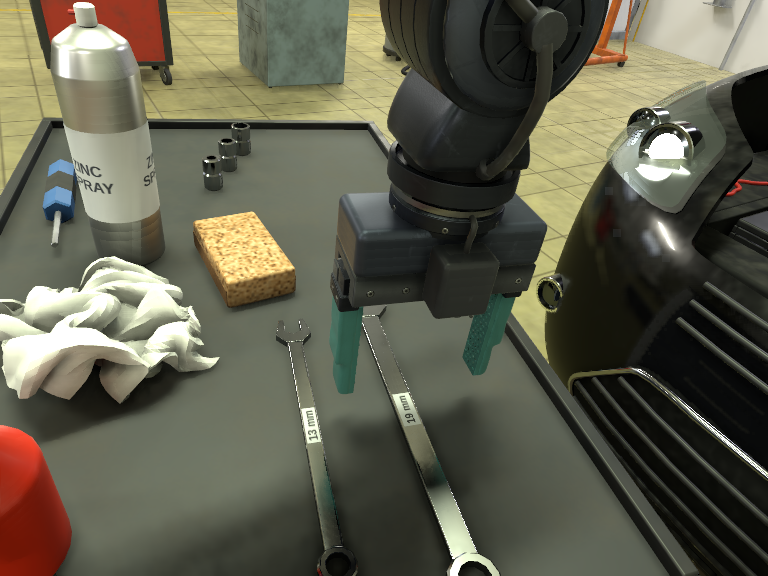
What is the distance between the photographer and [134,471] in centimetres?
33.3

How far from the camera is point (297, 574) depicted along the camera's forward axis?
0.29 metres

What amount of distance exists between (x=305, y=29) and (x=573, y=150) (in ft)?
6.53

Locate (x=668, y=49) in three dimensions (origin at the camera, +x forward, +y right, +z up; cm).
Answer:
(664.0, 352.9, 295.8)

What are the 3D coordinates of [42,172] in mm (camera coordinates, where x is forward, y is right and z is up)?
(619, -395, 134)

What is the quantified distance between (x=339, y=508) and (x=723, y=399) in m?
0.76

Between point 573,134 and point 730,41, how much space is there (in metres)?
3.84

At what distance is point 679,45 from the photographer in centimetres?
651.6

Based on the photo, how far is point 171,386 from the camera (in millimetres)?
390

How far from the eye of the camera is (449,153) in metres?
0.24

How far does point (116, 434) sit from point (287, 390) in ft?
0.38

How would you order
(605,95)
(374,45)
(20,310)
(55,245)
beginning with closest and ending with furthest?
(20,310), (55,245), (605,95), (374,45)

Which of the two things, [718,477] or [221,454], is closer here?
[221,454]

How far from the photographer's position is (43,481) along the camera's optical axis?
0.841 feet

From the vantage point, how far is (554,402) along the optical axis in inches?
16.36

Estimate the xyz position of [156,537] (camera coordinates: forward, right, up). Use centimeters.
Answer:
(30.2, -12.8, -14.1)

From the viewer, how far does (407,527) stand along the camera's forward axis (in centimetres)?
32.4

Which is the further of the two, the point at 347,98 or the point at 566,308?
the point at 347,98

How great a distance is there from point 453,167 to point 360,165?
0.50 m

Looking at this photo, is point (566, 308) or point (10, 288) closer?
point (10, 288)

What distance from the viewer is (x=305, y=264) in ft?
1.75

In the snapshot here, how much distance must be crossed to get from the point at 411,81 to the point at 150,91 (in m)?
3.74

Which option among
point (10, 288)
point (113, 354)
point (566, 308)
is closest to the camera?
point (113, 354)
